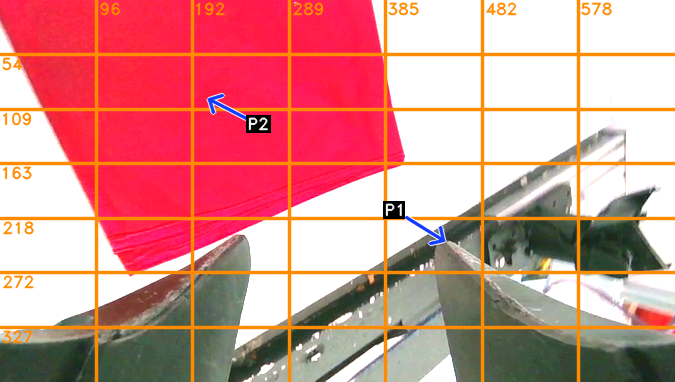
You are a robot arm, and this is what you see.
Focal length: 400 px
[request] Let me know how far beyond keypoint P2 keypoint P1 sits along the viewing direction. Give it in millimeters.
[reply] 154 mm
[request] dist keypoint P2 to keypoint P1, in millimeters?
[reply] 274 mm
